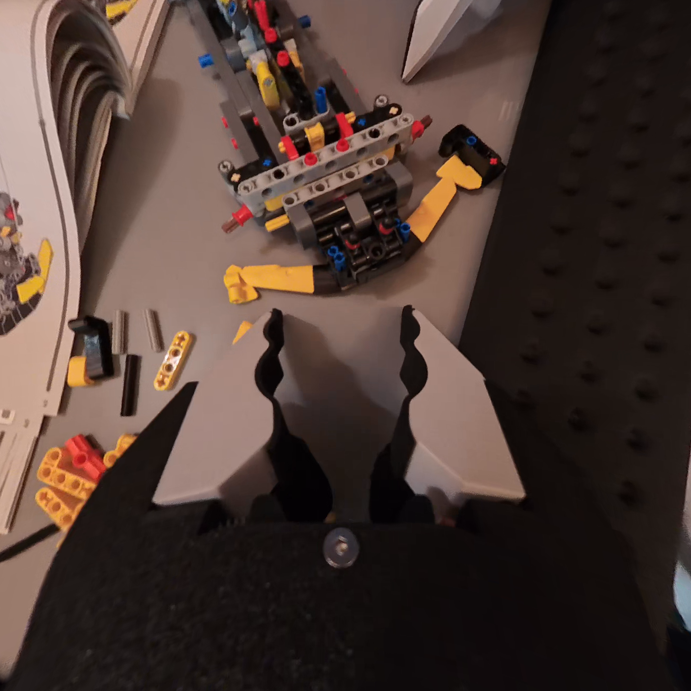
Determine the distance from the black studded mat at (598, 261) to the point at (359, 231).
A: 11.0 cm B: 21.4 cm
Answer:
A
Has the black studded mat at (598, 261) got more than 23 cm of space between it and the camera?
A: No B: Yes
Answer:
A
Does the camera see the point at (402, 339) from a shorter distance than the point at (144, 476)?
A: No B: Yes
Answer:
A
I'd like the distance from the camera to the point at (315, 496).
A: 6.5 cm B: 13.9 cm
Answer:
B
What depth does the camera see the point at (73, 47) at?
A: 14.3 cm B: 8.9 cm
Answer:
A
the point at (359, 231) vs the point at (147, 90), which is further away
A: the point at (147, 90) B: the point at (359, 231)
Answer:
A
